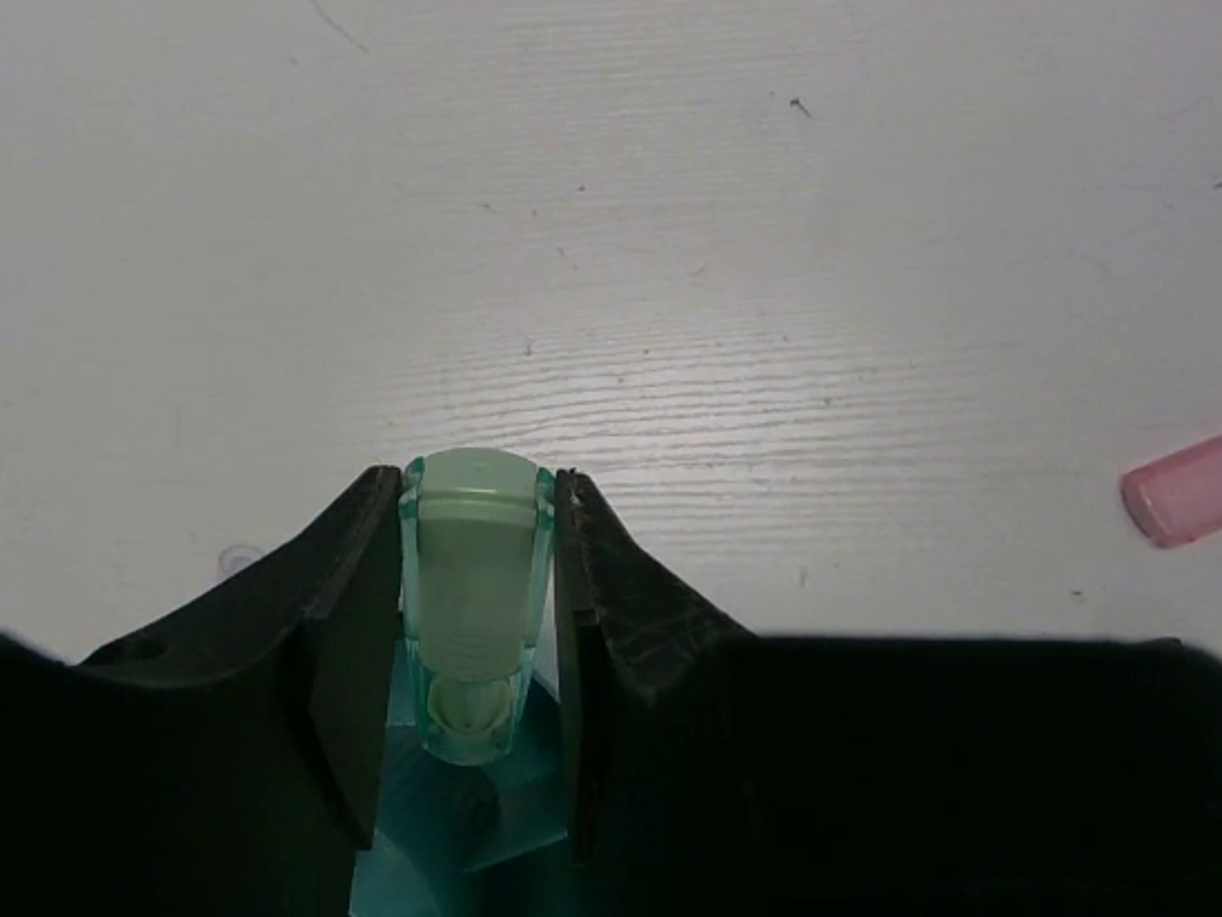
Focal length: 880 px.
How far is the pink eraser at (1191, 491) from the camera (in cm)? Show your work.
Actual size ≈ 2.8 cm
Edge pixels: (1176, 452), (1208, 533)
Size in pixels = sqrt((1208 - 1176)^2 + (533 - 452)^2) = 87 px
Depth = focal length * actual size / size in pixels = 880 * 2.8 / 87 = 28.3 cm
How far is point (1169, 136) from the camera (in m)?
0.318
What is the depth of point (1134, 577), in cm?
29.1
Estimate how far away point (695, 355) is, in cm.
32.1
